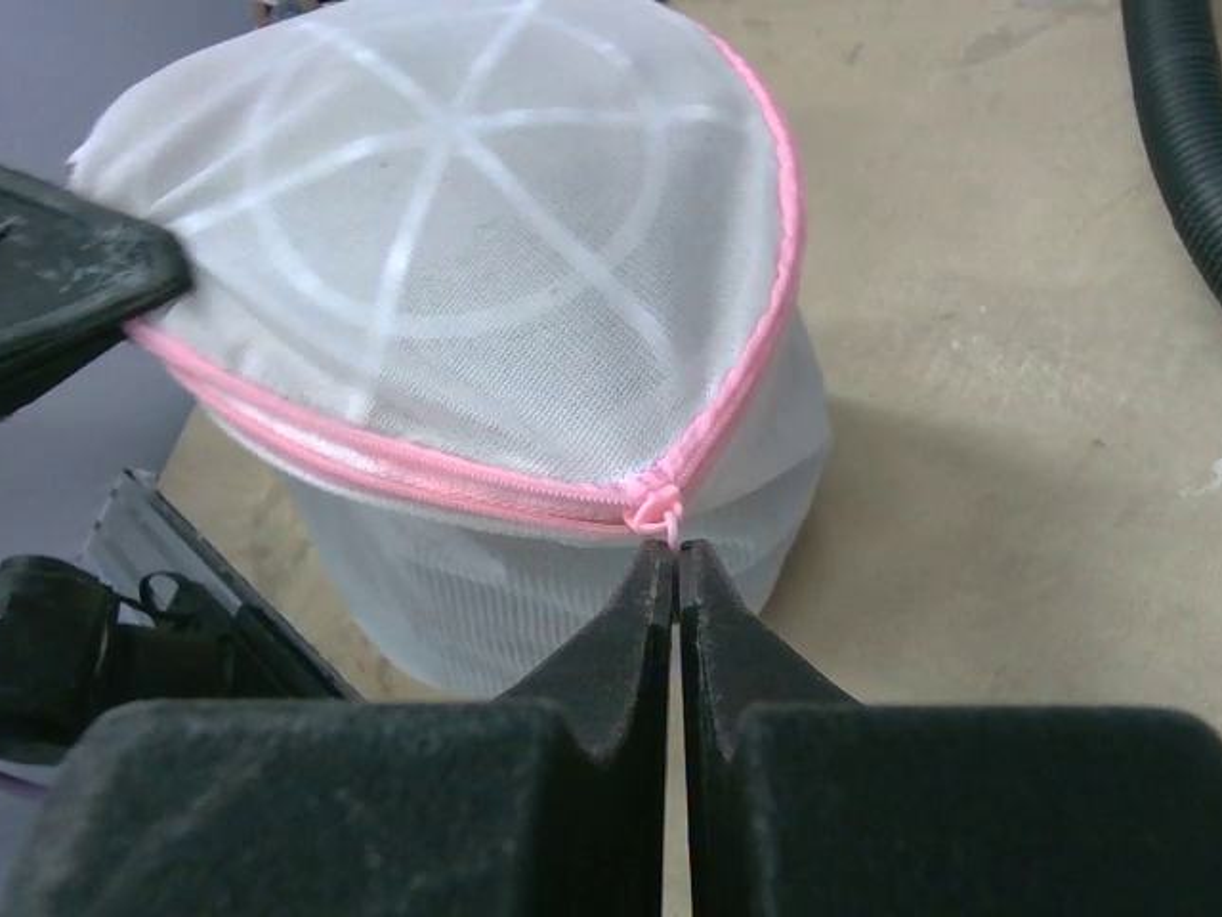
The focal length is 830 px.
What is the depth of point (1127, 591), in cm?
23.7
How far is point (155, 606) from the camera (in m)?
0.523
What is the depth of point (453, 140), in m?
0.178
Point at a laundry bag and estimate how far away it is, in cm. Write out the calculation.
Location: (470, 186)
Edge pixels: (208, 414), (803, 225)
Size in the image = sqrt((803 - 208)**2 + (414 - 225)**2) = 624 px
Actual size ~ 12.8 cm
Distance = focal length * actual size / size in the image = 830 * 12.8 / 624 = 17.0 cm
